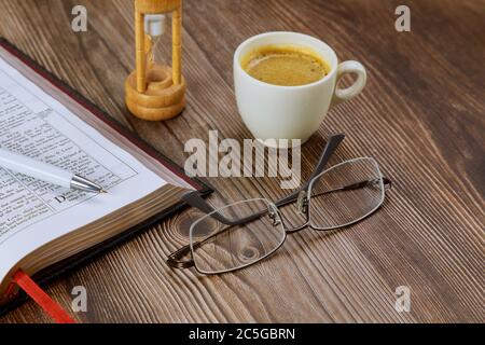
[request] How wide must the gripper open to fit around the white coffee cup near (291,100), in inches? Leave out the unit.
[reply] 2.6
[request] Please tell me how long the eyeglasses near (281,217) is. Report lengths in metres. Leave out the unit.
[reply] 0.131
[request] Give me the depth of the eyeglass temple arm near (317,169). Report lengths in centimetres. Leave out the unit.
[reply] 66.1
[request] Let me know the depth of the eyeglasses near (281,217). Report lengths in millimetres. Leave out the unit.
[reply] 635
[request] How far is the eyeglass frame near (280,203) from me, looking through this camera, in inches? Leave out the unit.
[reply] 25.2
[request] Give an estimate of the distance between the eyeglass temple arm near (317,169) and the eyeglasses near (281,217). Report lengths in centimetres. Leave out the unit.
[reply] 4.3
